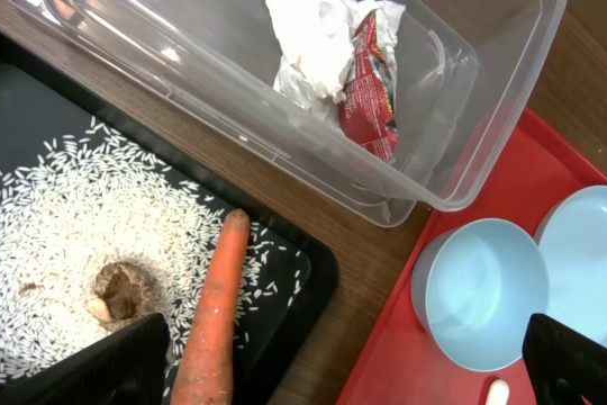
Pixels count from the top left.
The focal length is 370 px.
After a 8 centimetres push forward along its pointing axis, is the end effector still shy of the red serving tray at <406, 375>? Answer yes or no.
Yes.

Does reaching the red wrapper mean moving the hand left or right? Answer in a sentence.
To reach the red wrapper, the hand has to go right.

how far is the black tray at <33, 91> away from the gripper tips
Report lengths in centimeters. Answer in a sentence.
The gap from the gripper tips to the black tray at <33, 91> is around 26.1 centimetres.

Given the gripper's current pointing direction, how far ahead of the fingertips is the red wrapper in centimeters? Answer in a sentence.
Along where the gripper points, the separation between its tips and the red wrapper is 18.0 centimetres.

Using the camera on my hand, how far up or down is the red wrapper from where I point in centimeters? Answer in a sentence.
The vertical component of the red wrapper's offset from the gripper axis, in the wrist image, is 1.0 centimetres up.

how much to move the arm left or right and up or down so it lines up with the red serving tray at <406, 375>
Report lengths in centimeters. Answer in a sentence.
The end effector points straight at the red serving tray at <406, 375> after shifting 4.8 centimetres right and 19.6 centimetres down.

